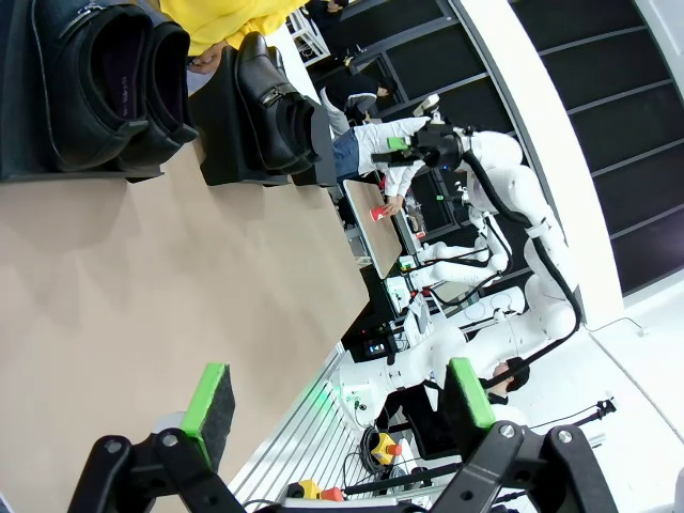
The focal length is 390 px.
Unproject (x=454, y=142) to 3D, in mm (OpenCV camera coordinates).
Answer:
(228, -241, 734)

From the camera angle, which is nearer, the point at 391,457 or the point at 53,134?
the point at 53,134

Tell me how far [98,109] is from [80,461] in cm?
28.6

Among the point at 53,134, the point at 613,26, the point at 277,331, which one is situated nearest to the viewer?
the point at 53,134

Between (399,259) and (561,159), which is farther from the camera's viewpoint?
(561,159)

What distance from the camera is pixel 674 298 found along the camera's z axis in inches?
128.69

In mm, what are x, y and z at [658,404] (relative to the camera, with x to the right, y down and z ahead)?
(2426, 1084, 2098)

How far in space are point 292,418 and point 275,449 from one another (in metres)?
0.112

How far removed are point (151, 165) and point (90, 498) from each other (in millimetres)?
336

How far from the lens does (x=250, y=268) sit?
65.3 cm

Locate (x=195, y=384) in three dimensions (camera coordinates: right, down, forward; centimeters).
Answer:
(-17.4, 14.5, 42.4)

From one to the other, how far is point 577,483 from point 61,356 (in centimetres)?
36.7

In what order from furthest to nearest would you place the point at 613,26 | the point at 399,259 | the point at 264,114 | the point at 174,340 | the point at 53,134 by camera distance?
the point at 613,26, the point at 399,259, the point at 264,114, the point at 174,340, the point at 53,134

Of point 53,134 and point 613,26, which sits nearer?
point 53,134

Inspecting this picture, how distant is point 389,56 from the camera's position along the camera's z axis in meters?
4.294

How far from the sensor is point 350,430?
1095 millimetres

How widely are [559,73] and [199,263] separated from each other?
4657 mm

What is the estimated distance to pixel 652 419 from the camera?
79.19 inches

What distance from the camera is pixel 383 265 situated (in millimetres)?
2298

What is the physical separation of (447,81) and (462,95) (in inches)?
9.66

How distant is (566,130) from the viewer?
145.37 inches

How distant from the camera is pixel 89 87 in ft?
0.730

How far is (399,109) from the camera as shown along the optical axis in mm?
4419
